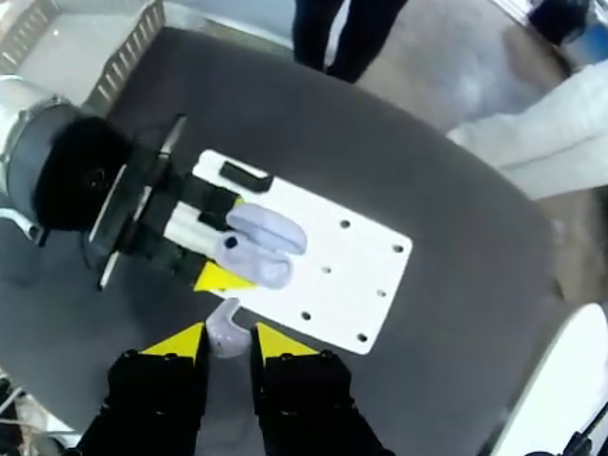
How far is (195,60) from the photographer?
1.189 feet

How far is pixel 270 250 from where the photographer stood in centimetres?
17.2

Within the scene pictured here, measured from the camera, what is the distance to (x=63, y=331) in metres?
0.292

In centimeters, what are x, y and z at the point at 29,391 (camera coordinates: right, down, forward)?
(-42.0, 27.9, 26.1)

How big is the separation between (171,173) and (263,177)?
0.181 m

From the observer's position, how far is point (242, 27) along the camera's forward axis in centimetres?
112.6

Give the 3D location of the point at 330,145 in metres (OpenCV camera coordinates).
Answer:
(0.037, -0.107, 0.375)

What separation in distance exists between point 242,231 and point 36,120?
0.447 ft

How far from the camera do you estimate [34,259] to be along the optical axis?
293 millimetres

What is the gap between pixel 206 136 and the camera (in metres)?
0.353

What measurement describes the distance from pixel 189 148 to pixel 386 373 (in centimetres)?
39.5

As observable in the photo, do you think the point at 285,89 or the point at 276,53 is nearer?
the point at 285,89

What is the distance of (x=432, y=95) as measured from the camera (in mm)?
1234

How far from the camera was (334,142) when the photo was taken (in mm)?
377

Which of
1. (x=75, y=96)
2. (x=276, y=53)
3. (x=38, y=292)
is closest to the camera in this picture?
(x=38, y=292)

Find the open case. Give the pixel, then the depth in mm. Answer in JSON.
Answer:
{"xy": [266, 237], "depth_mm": 165}

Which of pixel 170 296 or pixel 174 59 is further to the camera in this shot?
pixel 174 59

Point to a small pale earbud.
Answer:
(223, 323)

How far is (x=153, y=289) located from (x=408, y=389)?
0.370 meters
